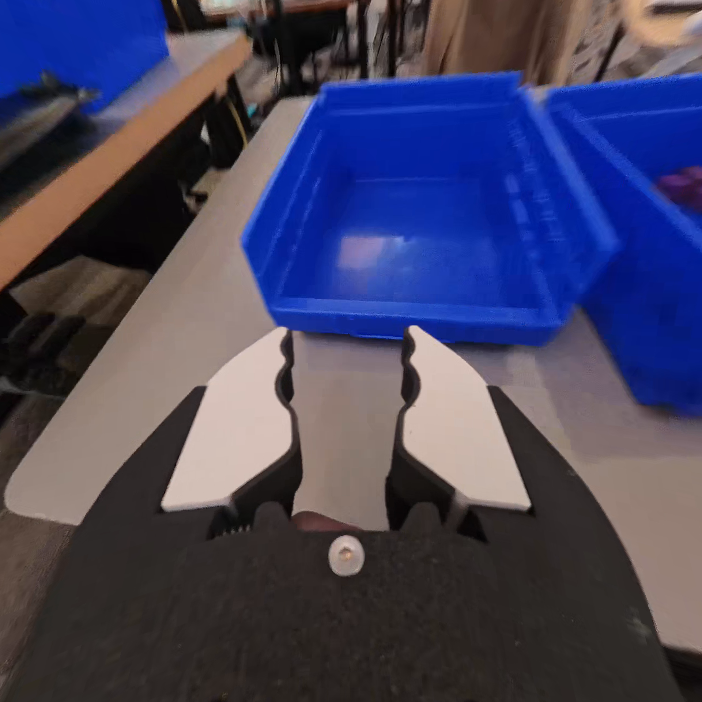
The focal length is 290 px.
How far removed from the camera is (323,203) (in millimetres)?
331

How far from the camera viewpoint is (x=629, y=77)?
231.2 centimetres

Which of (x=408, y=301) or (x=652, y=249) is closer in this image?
(x=652, y=249)

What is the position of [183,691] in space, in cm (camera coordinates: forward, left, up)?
(3.7, 2.1, -4.2)

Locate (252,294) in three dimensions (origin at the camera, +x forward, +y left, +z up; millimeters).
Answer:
(303, 101, 58)

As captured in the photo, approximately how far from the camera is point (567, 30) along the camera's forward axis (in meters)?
1.146

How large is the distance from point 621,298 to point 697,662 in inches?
8.62

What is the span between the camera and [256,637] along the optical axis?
0.041 metres

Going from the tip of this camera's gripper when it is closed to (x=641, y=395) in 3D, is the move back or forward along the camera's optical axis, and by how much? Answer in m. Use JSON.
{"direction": "forward", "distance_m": 0.063}

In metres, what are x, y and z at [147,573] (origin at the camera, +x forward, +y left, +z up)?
(0.050, 0.035, -0.038)

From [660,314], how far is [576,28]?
1.758 m

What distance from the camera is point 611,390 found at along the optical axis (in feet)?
0.715

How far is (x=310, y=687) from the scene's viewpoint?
0.037 meters

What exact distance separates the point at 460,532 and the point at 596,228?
7.50 inches

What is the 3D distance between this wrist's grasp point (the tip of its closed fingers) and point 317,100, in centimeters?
31.2

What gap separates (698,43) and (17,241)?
641 millimetres

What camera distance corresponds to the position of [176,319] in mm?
293

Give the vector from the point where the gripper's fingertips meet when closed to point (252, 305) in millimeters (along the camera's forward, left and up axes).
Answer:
(152, 98, 36)

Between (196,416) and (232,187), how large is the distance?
45.1 cm

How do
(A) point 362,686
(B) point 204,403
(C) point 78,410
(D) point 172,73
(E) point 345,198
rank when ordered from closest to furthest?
(A) point 362,686, (B) point 204,403, (C) point 78,410, (E) point 345,198, (D) point 172,73

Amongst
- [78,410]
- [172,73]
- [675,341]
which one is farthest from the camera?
[172,73]

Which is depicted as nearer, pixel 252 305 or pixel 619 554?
pixel 619 554

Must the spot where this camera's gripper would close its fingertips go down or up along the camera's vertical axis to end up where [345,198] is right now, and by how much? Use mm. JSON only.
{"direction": "up", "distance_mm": 190}

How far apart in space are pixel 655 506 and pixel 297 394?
0.792ft

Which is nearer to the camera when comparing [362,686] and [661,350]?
[362,686]

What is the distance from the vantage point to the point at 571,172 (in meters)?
0.199

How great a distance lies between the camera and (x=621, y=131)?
0.975ft
